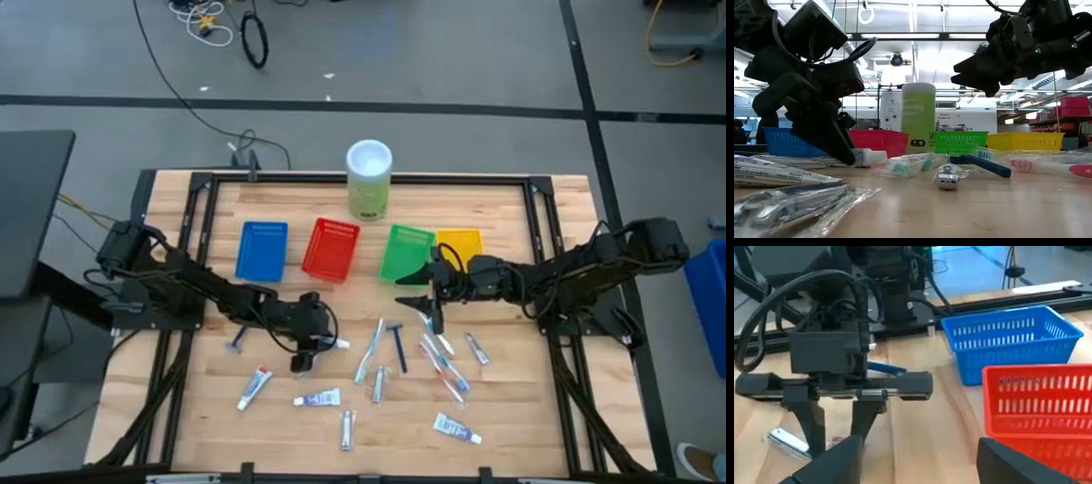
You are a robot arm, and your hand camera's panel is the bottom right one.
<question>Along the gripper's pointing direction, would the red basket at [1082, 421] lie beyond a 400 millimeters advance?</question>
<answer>no</answer>
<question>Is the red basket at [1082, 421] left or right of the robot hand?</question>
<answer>right</answer>
